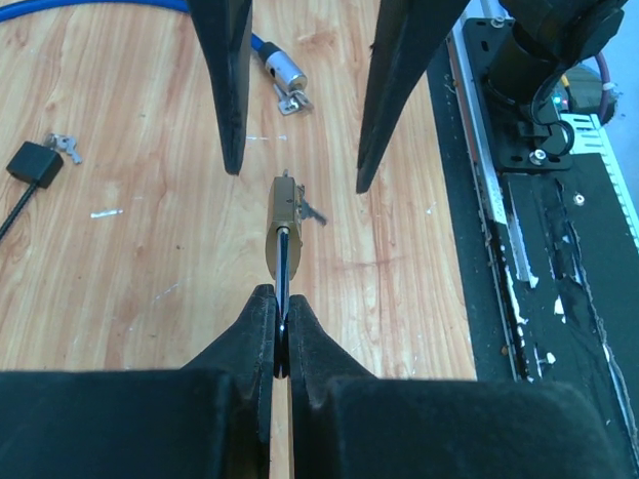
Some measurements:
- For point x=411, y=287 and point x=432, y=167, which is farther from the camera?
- point x=432, y=167
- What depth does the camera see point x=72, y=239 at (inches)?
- 13.6 in
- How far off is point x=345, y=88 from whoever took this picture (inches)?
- 17.7 in
